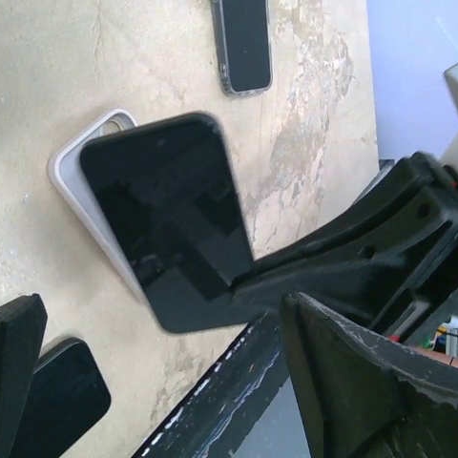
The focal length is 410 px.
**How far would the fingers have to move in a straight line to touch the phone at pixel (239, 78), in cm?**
It's 28.9 cm.

